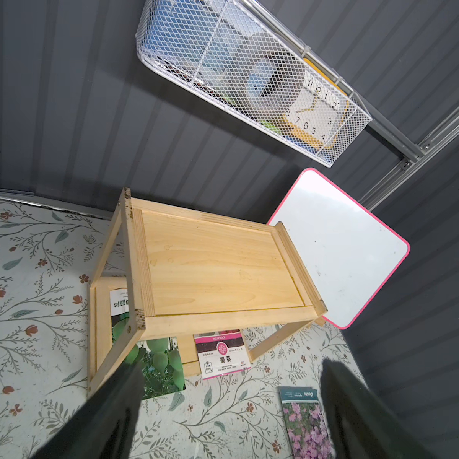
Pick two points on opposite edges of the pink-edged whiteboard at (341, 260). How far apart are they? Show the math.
Physical span ~ 34.3 cm
Edges: (277, 208), (378, 290)
Span in the image = sqrt((378 - 277)**2 + (290 - 208)**2) = 130 px
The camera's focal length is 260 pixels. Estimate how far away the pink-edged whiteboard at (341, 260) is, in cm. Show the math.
Depth = focal length * physical span / span in the image = 260 * 34.3 / 130 = 68.6 cm
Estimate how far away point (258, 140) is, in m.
0.585
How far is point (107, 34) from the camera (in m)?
0.379
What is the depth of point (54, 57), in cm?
38.3
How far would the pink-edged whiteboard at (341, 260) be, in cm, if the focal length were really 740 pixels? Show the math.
Depth = focal length * physical span / span in the image = 740 * 34.3 / 130 = 195.2 cm
